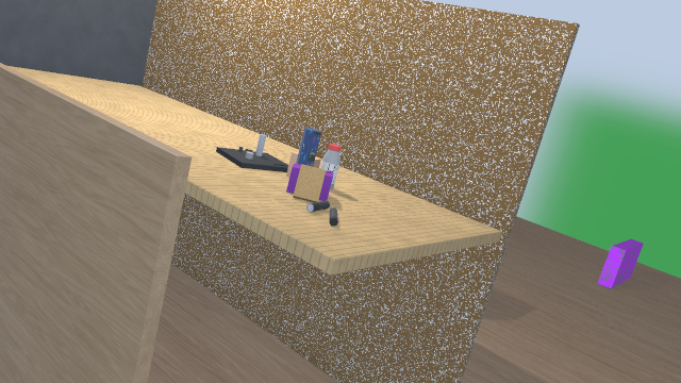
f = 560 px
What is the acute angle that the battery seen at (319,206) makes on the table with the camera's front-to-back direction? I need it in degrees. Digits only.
27
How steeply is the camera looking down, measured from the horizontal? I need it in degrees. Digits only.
12
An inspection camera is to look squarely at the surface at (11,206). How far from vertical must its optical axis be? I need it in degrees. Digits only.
90
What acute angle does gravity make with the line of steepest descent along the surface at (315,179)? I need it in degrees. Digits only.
31
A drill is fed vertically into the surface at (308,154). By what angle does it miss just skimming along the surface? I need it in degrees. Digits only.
0
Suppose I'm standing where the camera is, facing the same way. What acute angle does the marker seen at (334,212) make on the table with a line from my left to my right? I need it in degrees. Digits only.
89
